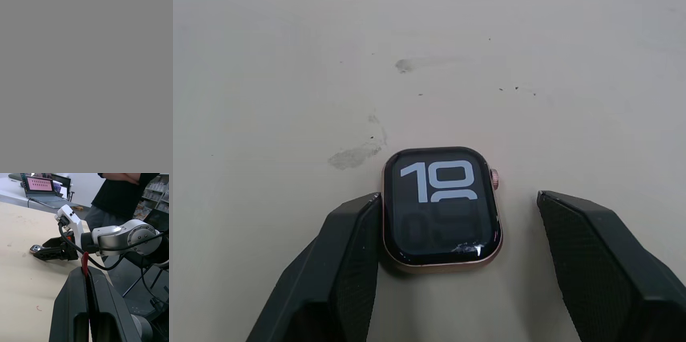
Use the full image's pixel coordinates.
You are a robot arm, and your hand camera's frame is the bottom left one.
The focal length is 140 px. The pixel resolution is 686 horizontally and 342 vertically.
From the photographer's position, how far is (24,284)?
24.9cm

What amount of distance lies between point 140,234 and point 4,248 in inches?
12.30

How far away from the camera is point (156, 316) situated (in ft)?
1.745

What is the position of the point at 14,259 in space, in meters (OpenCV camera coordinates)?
(-0.160, 0.005, 0.301)

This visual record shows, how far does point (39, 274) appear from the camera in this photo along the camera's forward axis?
11.23 inches

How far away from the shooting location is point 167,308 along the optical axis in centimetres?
51.3

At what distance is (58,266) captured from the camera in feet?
1.075

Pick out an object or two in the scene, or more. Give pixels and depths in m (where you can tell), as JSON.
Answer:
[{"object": "laptop", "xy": [40, 187], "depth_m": 0.927}, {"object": "person", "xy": [123, 194]}, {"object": "dark-red strap", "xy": [85, 265], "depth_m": 0.087}]

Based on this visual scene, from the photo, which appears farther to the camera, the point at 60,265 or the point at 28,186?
the point at 28,186

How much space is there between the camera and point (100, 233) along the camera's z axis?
30.1 cm

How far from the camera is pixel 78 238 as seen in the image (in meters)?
0.307

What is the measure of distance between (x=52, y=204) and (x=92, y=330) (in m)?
0.904

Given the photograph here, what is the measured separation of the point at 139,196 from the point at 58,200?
55.6 centimetres

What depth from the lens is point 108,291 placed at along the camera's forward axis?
2.72 inches

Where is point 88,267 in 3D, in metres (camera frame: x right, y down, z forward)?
(0.002, 0.006, 0.089)

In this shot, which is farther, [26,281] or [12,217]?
[12,217]

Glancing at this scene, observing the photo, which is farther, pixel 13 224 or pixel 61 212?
pixel 13 224

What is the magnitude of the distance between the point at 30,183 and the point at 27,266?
2.597 ft
